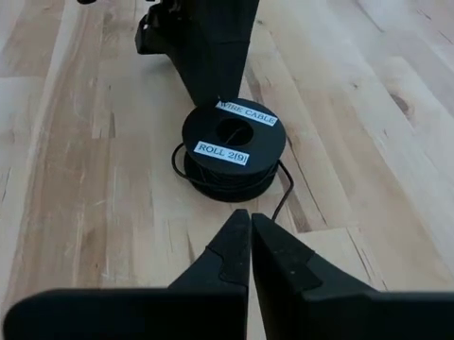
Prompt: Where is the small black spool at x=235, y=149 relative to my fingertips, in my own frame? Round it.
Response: 0.00 meters left, then 0.00 meters up, then 0.09 meters forward.

